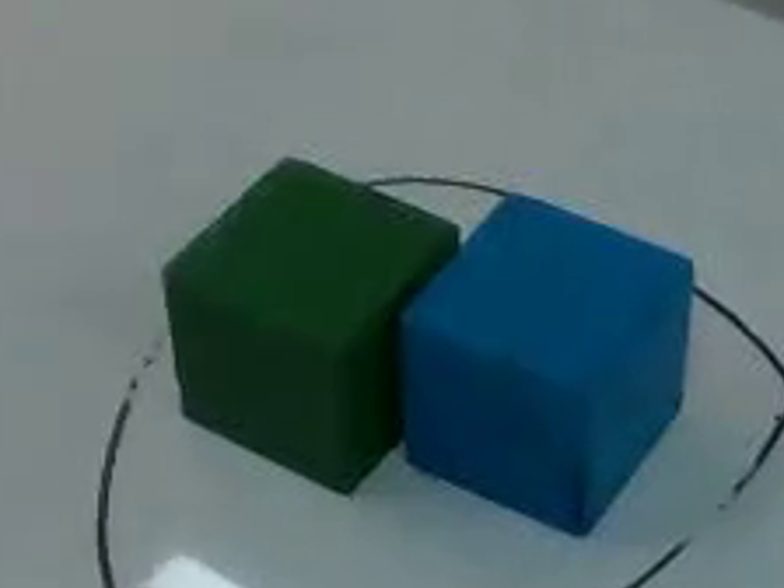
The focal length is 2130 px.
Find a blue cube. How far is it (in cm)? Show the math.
Location: (544, 344)
Edges: (486, 494), (598, 226)
Apparent size = sqrt((598 - 486)^2 + (494 - 226)^2) = 290 px
Actual size: about 6.7 cm
Distance from the camera = focal length * actual size / apparent size = 2130 * 6.7 / 290 = 49.2 cm
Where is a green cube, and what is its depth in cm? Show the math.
Location: (285, 299)
Edges: (244, 445), (352, 182)
Apparent size = sqrt((352 - 244)^2 + (445 - 182)^2) = 284 px
Actual size: about 6.6 cm
Distance from the camera = focal length * actual size / apparent size = 2130 * 6.6 / 284 = 49.5 cm
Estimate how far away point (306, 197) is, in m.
0.49
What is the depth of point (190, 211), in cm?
57.5
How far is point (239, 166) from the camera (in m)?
0.59
